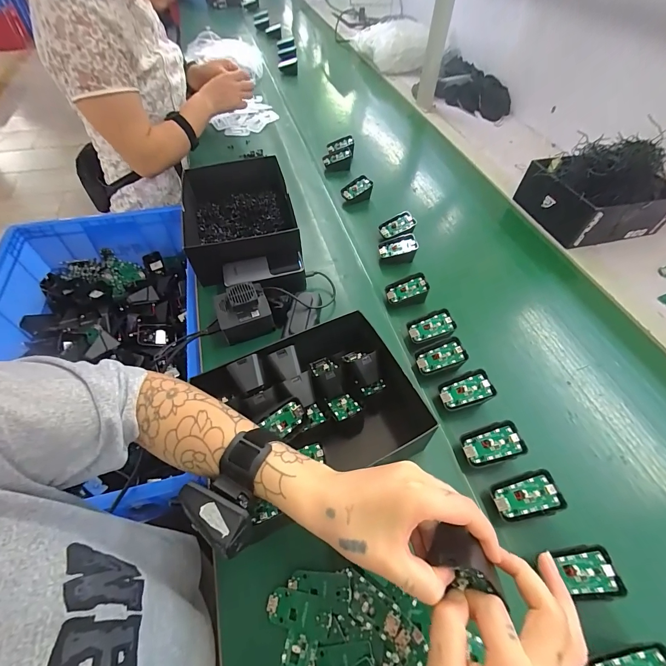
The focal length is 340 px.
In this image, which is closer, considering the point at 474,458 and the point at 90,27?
the point at 474,458

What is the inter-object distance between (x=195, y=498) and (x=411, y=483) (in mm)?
178

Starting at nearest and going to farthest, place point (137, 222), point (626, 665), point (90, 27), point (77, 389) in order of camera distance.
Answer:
point (77, 389), point (626, 665), point (90, 27), point (137, 222)

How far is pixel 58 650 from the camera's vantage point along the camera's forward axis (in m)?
0.177

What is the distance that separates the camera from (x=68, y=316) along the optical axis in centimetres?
71.6

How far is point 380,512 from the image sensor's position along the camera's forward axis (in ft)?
0.778

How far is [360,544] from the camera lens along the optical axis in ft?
0.783

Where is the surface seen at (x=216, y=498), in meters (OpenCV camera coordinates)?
(-0.096, 0.136, 0.276)

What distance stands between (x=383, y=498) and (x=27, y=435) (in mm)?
248

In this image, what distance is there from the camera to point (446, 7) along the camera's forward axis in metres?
0.835

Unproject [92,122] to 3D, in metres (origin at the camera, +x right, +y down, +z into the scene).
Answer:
(-0.501, -0.439, 0.700)

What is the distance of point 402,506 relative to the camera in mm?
234

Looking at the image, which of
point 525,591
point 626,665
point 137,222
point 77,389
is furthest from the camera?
point 137,222

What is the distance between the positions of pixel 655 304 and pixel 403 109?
3.692ft

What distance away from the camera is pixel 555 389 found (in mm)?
488

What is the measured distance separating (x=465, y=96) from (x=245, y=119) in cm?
70.4

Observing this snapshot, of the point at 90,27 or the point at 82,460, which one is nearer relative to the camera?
the point at 82,460

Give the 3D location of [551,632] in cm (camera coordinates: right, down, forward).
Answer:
(13.7, 18.8, 21.1)

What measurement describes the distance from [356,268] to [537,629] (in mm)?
498

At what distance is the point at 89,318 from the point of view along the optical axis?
72.2 cm

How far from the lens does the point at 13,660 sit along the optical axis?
0.521 feet

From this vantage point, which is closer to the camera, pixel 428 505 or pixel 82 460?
pixel 428 505

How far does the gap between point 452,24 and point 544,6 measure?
0.919 feet
